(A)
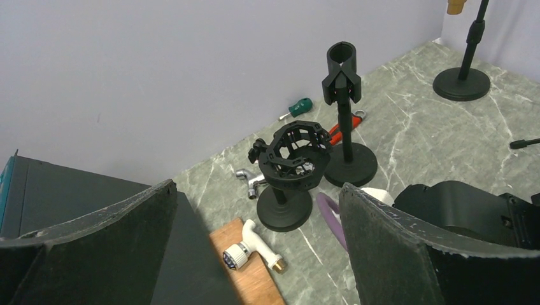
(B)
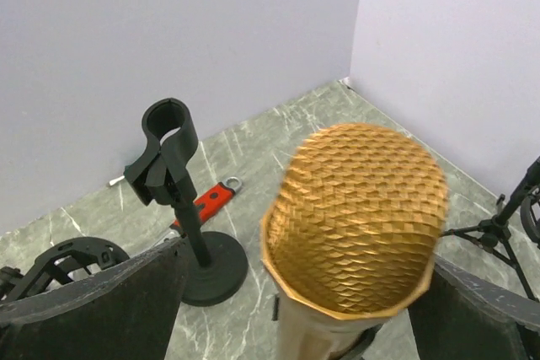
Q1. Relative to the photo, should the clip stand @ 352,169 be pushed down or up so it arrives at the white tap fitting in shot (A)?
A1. Down.

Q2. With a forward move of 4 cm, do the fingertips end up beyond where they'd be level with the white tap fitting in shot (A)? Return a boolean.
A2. False

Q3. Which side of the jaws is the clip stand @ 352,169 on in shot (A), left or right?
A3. Right.

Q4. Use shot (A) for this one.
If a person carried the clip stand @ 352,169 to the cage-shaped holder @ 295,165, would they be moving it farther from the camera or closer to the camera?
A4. Closer.

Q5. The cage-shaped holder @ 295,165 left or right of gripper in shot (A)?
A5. Right.

